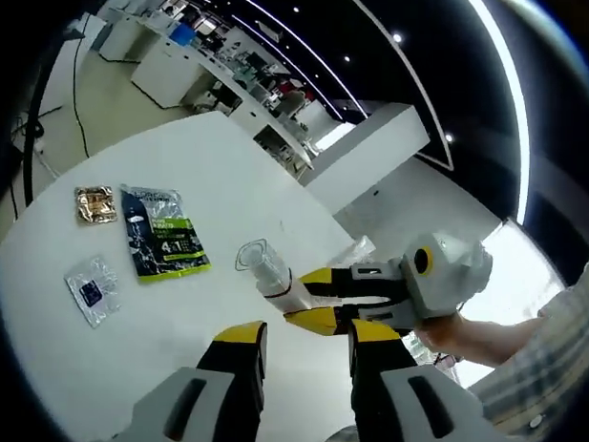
In this picture, how far from the camera is pixel (426, 133)?
2.4 m.
Find the depth of pixel (353, 178).
2.8 m.
Please report the distance between the lens and pixel (335, 199).
3.0 m.
Which one is closer up, pixel (352, 256) or pixel (366, 319)?
Pixel (366, 319).
Pixel (221, 191) — depth?
0.4 m.
I need the actual distance from pixel (352, 256) to pixel (426, 133), not the on-screen one.
3.1 m.
